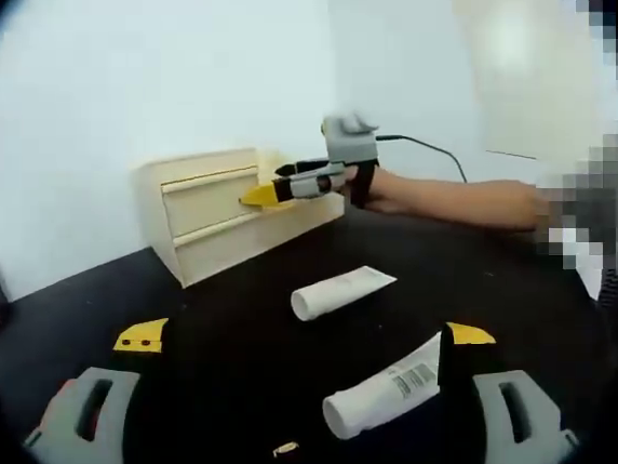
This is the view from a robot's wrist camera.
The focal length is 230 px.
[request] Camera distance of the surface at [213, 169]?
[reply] 23.9 cm
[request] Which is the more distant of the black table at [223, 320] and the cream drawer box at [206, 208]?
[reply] The cream drawer box
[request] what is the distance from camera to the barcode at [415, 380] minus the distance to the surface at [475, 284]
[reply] -9.7 cm
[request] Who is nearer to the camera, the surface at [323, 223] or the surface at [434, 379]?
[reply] The surface at [434, 379]
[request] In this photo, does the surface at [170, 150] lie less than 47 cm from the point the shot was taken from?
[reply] Yes
